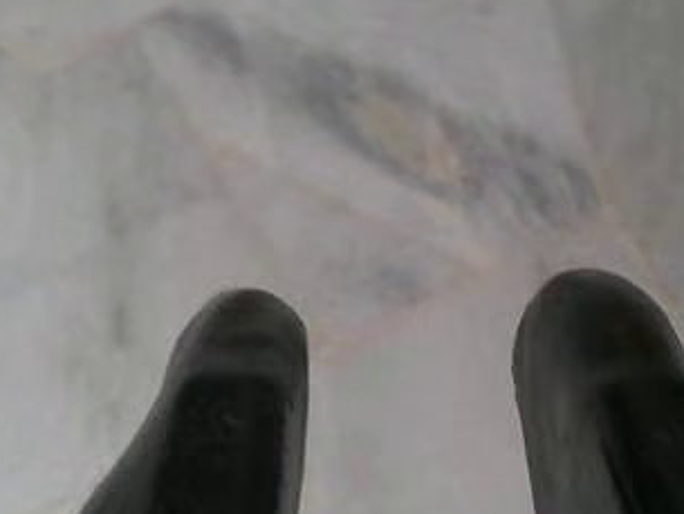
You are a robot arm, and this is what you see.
The camera is separated from the point at (427, 427) by 66 centimetres.
In camera coordinates, the point at (32, 77) has a depth of 75 centimetres.
From the point at (16, 483) to the point at (516, 185) it is 44 centimetres.
The distance from the camera to the point at (566, 66) is 75 centimetres.
The segment joining the point at (362, 375) and the point at (167, 207) has a length of 20 centimetres.
